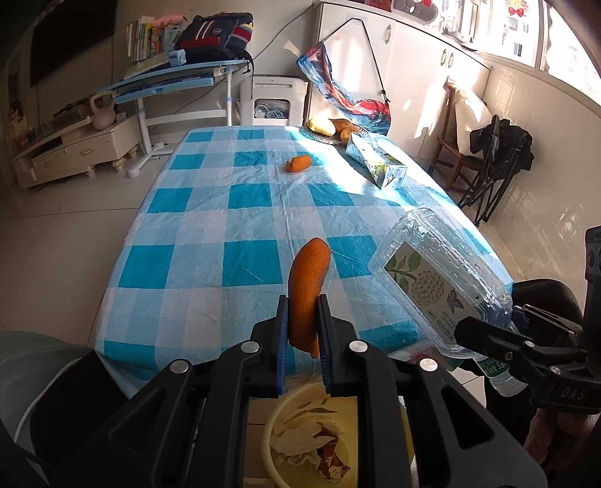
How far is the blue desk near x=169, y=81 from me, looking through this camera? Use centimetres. ~75.7 centimetres
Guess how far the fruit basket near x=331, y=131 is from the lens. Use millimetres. ~453 millimetres
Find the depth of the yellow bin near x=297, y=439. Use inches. ~13.7 inches
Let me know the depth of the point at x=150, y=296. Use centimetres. ~17.3 centimetres
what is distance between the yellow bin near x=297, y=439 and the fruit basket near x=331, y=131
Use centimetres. ~65.3 centimetres
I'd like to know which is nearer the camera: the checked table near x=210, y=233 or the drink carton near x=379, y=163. the checked table
